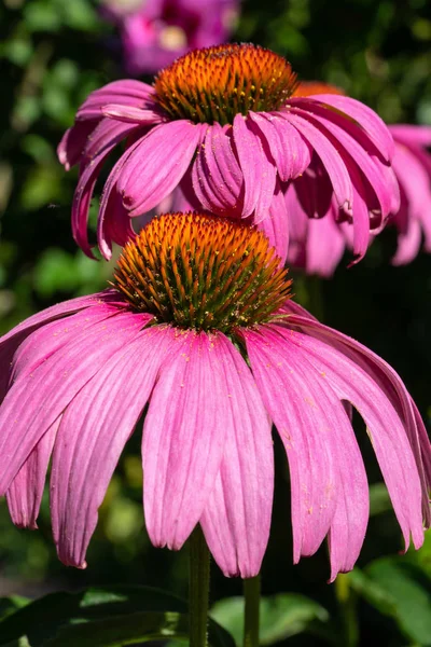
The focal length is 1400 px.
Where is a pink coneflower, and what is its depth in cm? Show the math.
Position in the image: (230, 148)
Opposite edges: (61, 141), (391, 154)
Size in the image = √((391 − 61)² + (154 − 141)²) = 330 px
True size ≈ 7.1 cm
Depth = focal length × true size ÷ size in the image = 1400 × 7.1 ÷ 330 = 30.1 cm
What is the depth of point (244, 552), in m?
0.24
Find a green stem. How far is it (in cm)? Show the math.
Position in the image: (347, 609)
Opposite edges: (342, 573), (352, 646)
Size in the image = √((352 − 342)² + (646 − 573)²) = 74 px
True size ≈ 2.1 cm
Depth = focal length × true size ÷ size in the image = 1400 × 2.1 ÷ 74 = 39.7 cm
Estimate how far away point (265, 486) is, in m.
0.25
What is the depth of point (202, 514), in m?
0.25
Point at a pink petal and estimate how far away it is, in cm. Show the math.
Position in the image: (241, 476)
Opposite edges: (231, 342), (239, 575)
Size in the image = √((239 − 231)² + (575 − 342)²) = 233 px
True size ≈ 4.1 cm
Depth = focal length × true size ÷ size in the image = 1400 × 4.1 ÷ 233 = 24.6 cm
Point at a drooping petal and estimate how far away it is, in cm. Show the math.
Position in the image: (343, 462)
Opposite edges: (302, 334), (351, 567)
Size in the image = √((351 − 302)² + (567 − 334)²) = 238 px
True size ≈ 4.4 cm
Depth = focal length × true size ÷ size in the image = 1400 × 4.4 ÷ 238 = 25.9 cm
